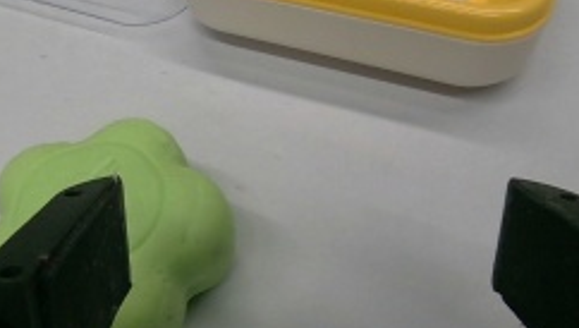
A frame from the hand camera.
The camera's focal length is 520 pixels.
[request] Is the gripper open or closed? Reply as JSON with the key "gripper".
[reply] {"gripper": "open"}
[request] please estimate depth for pixel (261, 89)
(in centimeters)
[reply] ~19.4 centimeters.
[request] What's the depth of pixel (367, 8) in this frame in centimeters?
[reply] ~17.0 centimeters.
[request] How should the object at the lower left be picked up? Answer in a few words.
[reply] Gently, by its rounded sides.
[request] How far off is pixel (417, 226) from whoever took this picture in centimeters?
[reply] ~15.7 centimeters.
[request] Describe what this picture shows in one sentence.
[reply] A green flower-shaped object sits on a pale surface between two black gripper fingers, with a white container with a yellow top and a piece of clear plastic behind it.
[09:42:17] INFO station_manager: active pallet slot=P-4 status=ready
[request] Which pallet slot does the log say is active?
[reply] The active pallet slot is P-4.
[request] From where the camera stands, is pixel (376, 8) or the green flower-shaped soap at pixel (175, 233) closer?
[reply] The green flower-shaped soap at pixel (175, 233).
